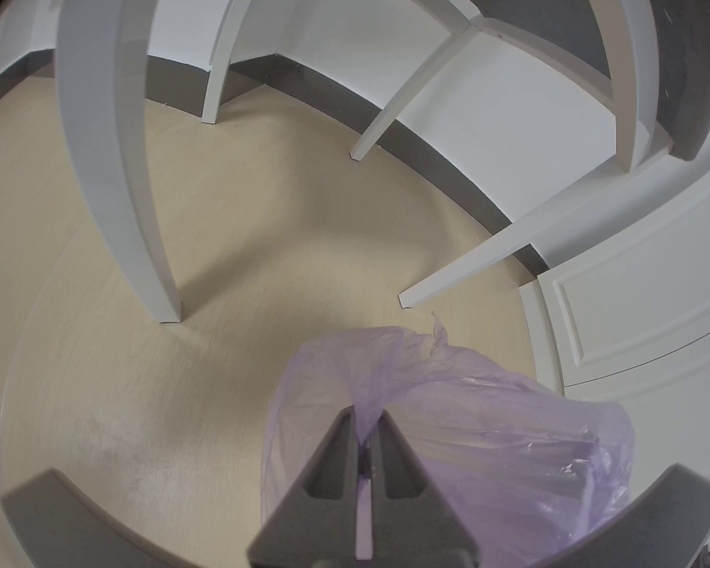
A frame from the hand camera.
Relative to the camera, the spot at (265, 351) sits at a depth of 0.232 metres.
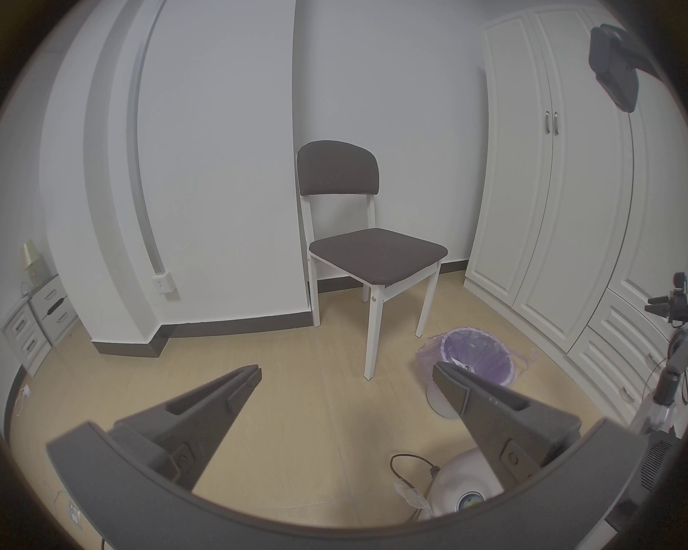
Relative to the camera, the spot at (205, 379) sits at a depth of 0.584 metres.
